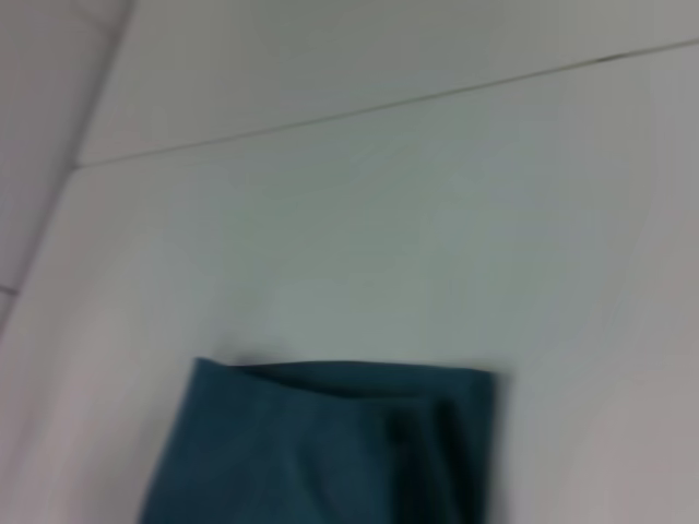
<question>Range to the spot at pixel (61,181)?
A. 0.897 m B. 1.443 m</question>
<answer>A</answer>
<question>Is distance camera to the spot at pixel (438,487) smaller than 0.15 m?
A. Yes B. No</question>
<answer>B</answer>
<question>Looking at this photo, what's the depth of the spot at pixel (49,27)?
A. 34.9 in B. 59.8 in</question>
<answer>A</answer>
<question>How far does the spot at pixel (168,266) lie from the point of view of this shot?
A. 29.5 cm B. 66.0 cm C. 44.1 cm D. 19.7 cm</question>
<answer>B</answer>
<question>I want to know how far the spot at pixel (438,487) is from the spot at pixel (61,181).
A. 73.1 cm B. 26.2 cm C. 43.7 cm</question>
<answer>A</answer>
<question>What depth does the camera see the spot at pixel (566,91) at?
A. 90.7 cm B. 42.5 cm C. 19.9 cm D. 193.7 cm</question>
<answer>B</answer>
